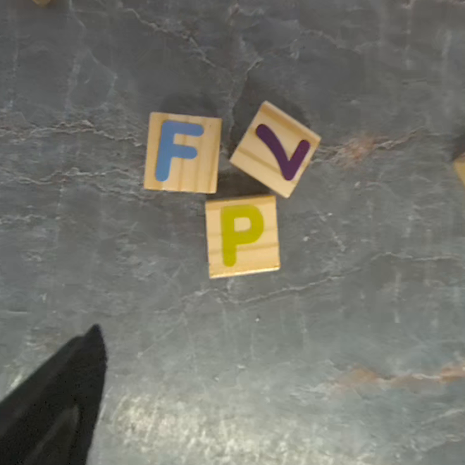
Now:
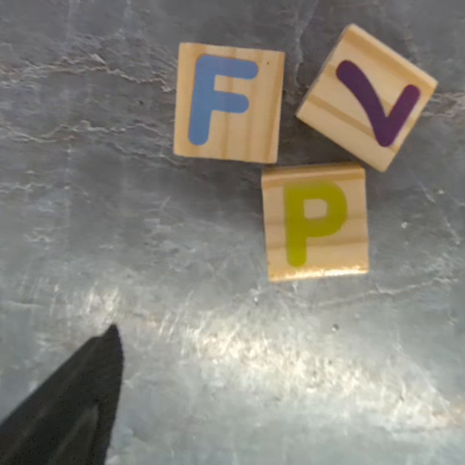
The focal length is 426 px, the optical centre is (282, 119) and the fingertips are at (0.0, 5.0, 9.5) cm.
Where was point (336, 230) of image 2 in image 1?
[257, 239]
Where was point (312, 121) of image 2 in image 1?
[240, 164]
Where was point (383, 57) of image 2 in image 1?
[285, 122]
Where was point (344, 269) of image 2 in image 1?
[263, 268]
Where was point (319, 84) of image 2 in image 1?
[244, 140]
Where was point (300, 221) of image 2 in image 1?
[231, 233]
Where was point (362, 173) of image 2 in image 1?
[274, 198]
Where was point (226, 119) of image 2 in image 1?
[181, 163]
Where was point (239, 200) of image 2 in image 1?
[188, 224]
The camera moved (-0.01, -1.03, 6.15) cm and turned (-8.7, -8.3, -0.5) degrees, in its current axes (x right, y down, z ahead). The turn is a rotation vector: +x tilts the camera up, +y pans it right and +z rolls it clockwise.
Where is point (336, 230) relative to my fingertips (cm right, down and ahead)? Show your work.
Same point in image 1: (257, 239)
Lens distortion: small
Corrected for the turn = (257, 239) rotated by (8.7, 8.3, 0.5) degrees = (318, 172)
Disparity in y = 172 - 230 = -58 px
Pixels from centre = 172 - 119 = 53 px
Depth = (focal length × move down - pixels from centre × move ahead) / disparity = (426 × (-1.03) - 53 × 6.15) / (-58) = (-438.78 - 325.95) / (-58) = -764.73 / (-58) = 13.2 cm
Right of the camera ≈ 1.7 cm
Down from the camera ≈ 3.2 cm
From the fingertips = (right, down, depth) - fingertips = (1.7, 3.2, 13.2) - (0.0, 5.0, 9.5) = (1.7, -1.8, 3.7) cm
Between the fingers? no
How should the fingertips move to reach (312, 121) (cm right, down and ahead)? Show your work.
Same point in image 1: (240, 164)
Lens distortion: small, but non-square pixels can throw off triangulation
Estimated depth ≈ 12.1 cm
Right of the camera = (x - centre x) × depth / focal length = (312 - 282) × 12.1 / 426 = 0.9 cm
Down from the camera = (y - centre y) × depth / focal length = (121 - 119) × 12.1 / 426 = 0.1 cm
From the fingertips = (right, down, depth) - fingertips = (0.9, 0.1, 12.1) - (0.0, 5.0, 9.5) = (0.9, -4.9, 2.6) cm
Between the fingers? no
